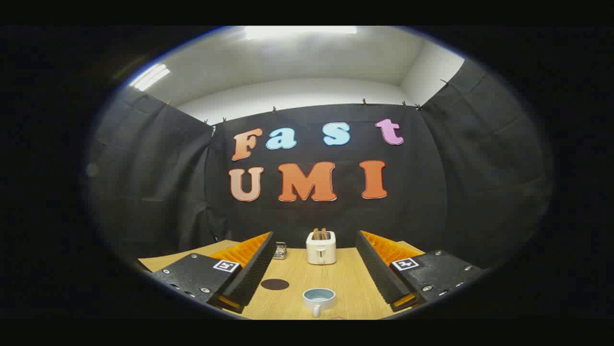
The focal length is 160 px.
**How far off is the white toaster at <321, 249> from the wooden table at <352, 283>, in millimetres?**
roughly 217mm

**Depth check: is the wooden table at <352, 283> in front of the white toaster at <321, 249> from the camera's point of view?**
yep

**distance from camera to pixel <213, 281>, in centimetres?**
roughly 5.3cm

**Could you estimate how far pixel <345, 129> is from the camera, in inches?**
roughly 39.8in

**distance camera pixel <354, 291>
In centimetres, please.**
roughly 38.3cm

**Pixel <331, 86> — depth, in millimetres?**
roughly 1324mm

